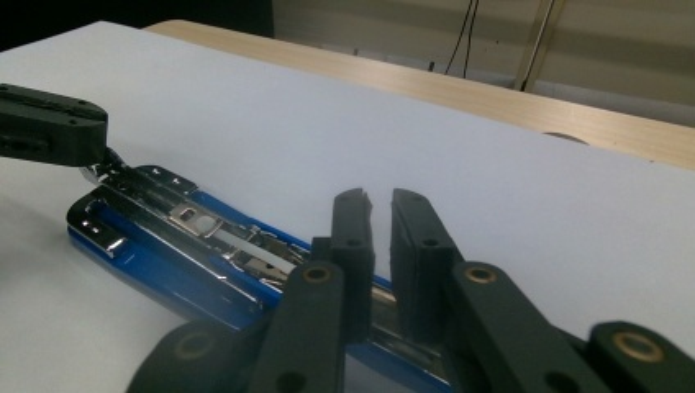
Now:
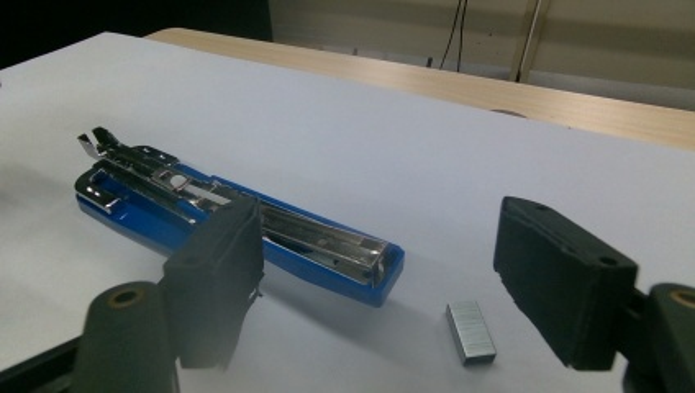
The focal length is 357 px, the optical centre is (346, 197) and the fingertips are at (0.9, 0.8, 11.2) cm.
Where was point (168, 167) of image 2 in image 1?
[187, 200]
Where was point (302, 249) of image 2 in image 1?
[385, 340]
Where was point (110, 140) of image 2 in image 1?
[112, 158]
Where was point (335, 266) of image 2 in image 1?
[429, 365]
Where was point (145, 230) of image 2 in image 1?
[157, 281]
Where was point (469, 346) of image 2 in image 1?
out of view
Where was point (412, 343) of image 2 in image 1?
out of view
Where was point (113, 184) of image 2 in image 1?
[115, 217]
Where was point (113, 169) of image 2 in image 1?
[118, 200]
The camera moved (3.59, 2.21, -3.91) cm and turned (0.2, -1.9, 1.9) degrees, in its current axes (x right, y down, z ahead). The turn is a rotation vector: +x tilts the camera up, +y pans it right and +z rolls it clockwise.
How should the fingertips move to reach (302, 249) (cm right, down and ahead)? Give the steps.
In image 1: (385, 340)
Lens distortion: small
With the camera's turn undone = (385, 340) rotated by (-0.2, 1.9, -1.9) degrees = (402, 341)
Shift in x = 402 − 302 = 100 px
Pixels from centre = 402 − 346 = 56 px
Depth = (focal length × move right − pixels from centre × move ahead) / shift = (357 × 3.59 − 56 × (-3.91)) / 100 = (1281.63 − (-218.96)) / 100 = 1500.59 / 100 = 15.0 cm
Right of the camera = (x − centre x) × depth / focal length = (302 − 346) × 15.0 / 357 = -1.8 cm
Down from the camera = (y − centre y) × depth / focal length = (249 − 197) × 15.0 / 357 = 2.2 cm
Offset = (right, down, depth) − fingertips = (-1.8, 2.2, 15.0) − (0.9, 0.8, 11.2) = (-2.7, 1.4, 3.8) cm
Would the fingertips close on that exact spot? no
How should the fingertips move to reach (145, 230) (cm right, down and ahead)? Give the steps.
In image 1: (157, 281)
Lens distortion: small
With the camera's turn undone = (157, 281) rotated by (-0.2, 1.9, -1.9) degrees = (175, 287)
Shift in y = 287 − 230 = 57 px
Pixels from centre = 287 − 197 = 90 px
Depth = (focal length × move down − pixels from centre × move ahead) / shift = (357 × 2.21 − 90 × (-3.91)) / 57 = (788.97 − (-351.9)) / 57 = 1140.87 / 57 = 20.0 cm
Right of the camera = (x − centre x) × depth / focal length = (145 − 346) × 20.0 / 357 = -11.3 cm
Down from the camera = (y − centre y) × depth / focal length = (230 − 197) × 20.0 / 357 = 1.8 cm
Offset = (right, down, depth) − fingertips = (-11.3, 1.8, 20.0) − (0.9, 0.8, 11.2) = (-12.2, 1.0, 8.8) cm
Would the fingertips close on that exact spot? no
